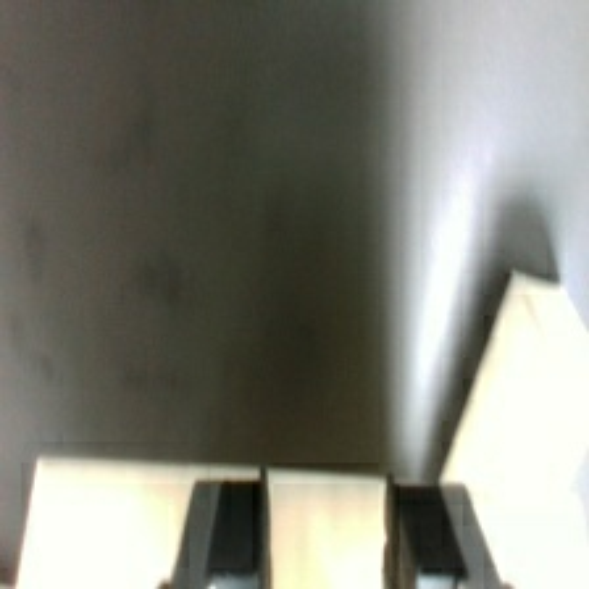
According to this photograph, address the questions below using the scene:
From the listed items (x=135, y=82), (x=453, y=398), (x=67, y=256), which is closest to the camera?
(x=135, y=82)

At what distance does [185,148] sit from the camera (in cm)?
13.4

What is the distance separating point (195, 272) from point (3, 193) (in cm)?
6.3

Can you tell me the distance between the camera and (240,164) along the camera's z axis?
0.446 ft

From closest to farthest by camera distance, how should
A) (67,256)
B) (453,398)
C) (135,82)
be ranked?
(135,82)
(67,256)
(453,398)

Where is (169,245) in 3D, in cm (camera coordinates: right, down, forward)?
(-4.5, -0.9, 14.6)

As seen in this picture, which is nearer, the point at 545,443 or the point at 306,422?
the point at 545,443

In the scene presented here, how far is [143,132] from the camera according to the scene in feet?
0.432

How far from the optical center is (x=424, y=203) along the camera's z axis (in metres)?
0.143

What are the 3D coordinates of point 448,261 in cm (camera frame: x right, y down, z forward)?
(5.4, -0.6, 15.1)

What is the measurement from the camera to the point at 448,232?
147 mm

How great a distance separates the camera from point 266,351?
0.162 metres

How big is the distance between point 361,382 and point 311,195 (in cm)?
5.3

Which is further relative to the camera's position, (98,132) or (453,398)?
(453,398)

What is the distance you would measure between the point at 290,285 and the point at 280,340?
0.050 ft

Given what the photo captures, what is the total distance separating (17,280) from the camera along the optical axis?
0.488ft

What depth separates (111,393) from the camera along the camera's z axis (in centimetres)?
16.7

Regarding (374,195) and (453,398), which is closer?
(374,195)

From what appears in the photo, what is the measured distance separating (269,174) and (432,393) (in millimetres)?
86

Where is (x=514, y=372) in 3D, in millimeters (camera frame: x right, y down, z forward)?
(76, 16, 147)

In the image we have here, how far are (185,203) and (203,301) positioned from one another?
0.023m

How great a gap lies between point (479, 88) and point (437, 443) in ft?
0.294

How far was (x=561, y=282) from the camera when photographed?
15.5 cm
